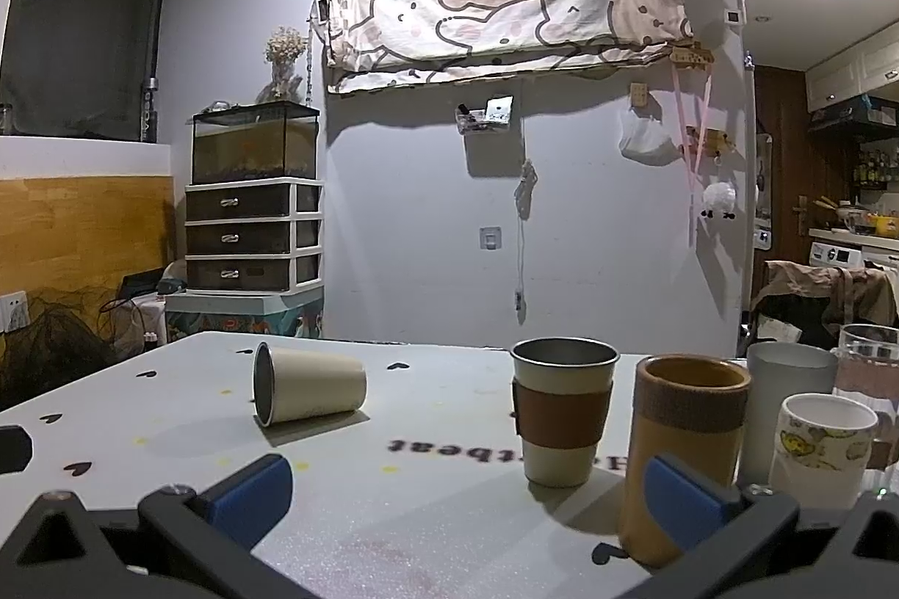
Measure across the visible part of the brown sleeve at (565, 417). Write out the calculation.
True span: about 6.5 cm
Endpoints: (516, 413), (604, 421)
Apparent span = sqrt((604 - 516)^2 + (421 - 413)^2) = 88 px
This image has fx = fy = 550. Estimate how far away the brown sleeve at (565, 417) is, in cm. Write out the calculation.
Depth = focal length * true span / apparent span = 550 * 6.5 / 88 = 40.6 cm
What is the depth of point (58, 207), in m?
1.051
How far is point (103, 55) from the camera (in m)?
1.205
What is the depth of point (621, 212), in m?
1.273
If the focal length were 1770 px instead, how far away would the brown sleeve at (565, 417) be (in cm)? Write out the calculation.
Depth = focal length * true span / apparent span = 1770 * 6.5 / 88 = 130.7 cm
